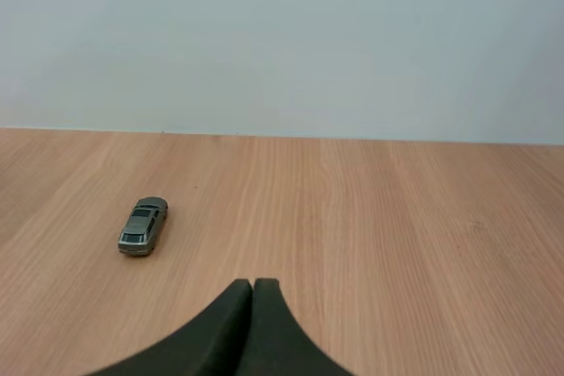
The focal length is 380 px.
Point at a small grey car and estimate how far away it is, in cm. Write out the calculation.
Position in the image: (144, 225)
Opposite edges: (128, 219), (159, 233)
Size in pixels = √((159 - 128)² + (233 - 219)²) = 34 px
True size ≈ 2.7 cm
Distance = focal length × true size / size in pixels = 380 × 2.7 / 34 = 30.2 cm
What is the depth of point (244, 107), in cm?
47.0
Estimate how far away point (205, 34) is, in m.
0.420
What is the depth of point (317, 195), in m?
0.385
